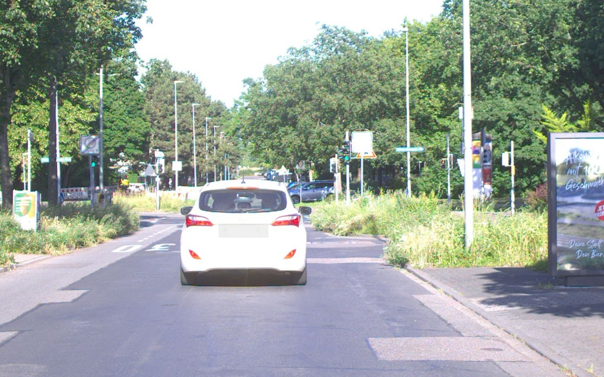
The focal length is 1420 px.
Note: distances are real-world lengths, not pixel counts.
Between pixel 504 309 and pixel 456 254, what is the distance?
7.11 m

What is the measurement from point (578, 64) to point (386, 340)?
168ft

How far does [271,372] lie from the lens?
1122 cm

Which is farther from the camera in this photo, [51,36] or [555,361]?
[51,36]

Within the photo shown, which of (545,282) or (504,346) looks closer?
(504,346)

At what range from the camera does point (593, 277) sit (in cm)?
1855

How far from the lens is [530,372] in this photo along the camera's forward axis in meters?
11.5

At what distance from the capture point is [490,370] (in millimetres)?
11468

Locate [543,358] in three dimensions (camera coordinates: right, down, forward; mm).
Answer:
(2111, 1474, 12367)

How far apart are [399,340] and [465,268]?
969 cm

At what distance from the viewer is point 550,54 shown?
2340 inches

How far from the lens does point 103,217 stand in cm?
4130

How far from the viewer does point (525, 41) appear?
195 feet

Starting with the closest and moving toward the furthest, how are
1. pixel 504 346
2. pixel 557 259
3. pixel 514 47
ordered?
1. pixel 504 346
2. pixel 557 259
3. pixel 514 47

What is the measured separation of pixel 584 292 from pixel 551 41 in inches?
1631

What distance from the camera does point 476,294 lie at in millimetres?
18302

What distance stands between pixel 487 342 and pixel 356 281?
7474 millimetres

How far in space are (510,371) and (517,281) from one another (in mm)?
8478

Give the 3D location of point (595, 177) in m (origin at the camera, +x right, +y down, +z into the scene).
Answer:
(3.83, -0.14, 18.49)

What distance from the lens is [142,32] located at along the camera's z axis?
4445cm

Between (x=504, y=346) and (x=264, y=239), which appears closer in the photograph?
(x=504, y=346)

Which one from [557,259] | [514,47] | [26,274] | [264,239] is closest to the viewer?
[264,239]

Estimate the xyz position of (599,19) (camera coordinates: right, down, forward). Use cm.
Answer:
(1357, -769, 6478)
